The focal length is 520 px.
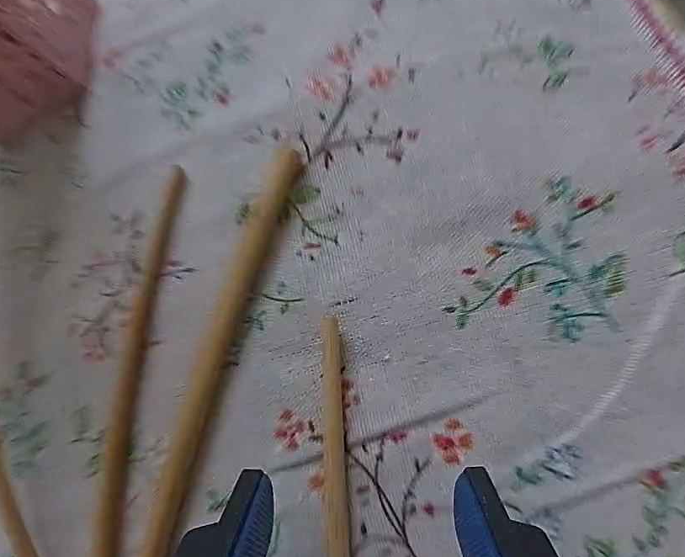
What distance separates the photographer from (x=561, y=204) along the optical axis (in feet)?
0.46

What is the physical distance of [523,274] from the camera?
139 millimetres

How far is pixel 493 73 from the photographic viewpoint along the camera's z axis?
159mm

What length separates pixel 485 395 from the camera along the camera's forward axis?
13.4 centimetres

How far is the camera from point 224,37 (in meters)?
0.20

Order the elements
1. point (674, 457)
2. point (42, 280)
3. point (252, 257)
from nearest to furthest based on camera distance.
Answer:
point (674, 457) → point (252, 257) → point (42, 280)

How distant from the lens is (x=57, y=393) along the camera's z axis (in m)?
0.17

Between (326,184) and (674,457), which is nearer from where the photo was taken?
(674,457)

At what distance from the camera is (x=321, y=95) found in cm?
17.4

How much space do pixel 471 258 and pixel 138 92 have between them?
156 millimetres

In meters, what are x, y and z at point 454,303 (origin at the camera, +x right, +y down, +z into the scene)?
(0.031, 0.007, 0.143)

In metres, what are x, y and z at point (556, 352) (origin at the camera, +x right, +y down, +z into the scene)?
(0.058, 0.019, 0.131)

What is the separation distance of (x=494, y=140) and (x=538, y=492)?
0.341 feet

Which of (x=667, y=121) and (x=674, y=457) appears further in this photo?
(x=667, y=121)

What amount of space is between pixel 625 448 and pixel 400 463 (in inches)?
2.48

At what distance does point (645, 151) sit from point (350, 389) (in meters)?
0.12

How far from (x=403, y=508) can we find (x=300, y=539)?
0.03 metres

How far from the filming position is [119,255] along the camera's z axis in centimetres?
18.1

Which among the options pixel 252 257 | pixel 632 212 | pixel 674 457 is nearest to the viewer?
pixel 674 457

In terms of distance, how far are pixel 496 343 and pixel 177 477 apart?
0.342 feet

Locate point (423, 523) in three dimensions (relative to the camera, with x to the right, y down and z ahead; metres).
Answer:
(0.022, 0.066, 0.129)

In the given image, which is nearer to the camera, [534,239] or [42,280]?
[534,239]

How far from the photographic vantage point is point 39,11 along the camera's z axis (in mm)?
163
